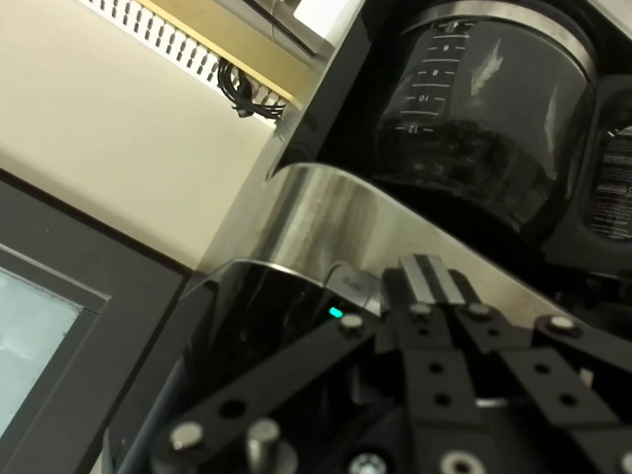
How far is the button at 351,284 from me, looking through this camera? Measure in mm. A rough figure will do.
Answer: Approximately 173 mm
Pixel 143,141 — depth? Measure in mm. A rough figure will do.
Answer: Approximately 538 mm
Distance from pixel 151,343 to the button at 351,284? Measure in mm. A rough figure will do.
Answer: Approximately 373 mm
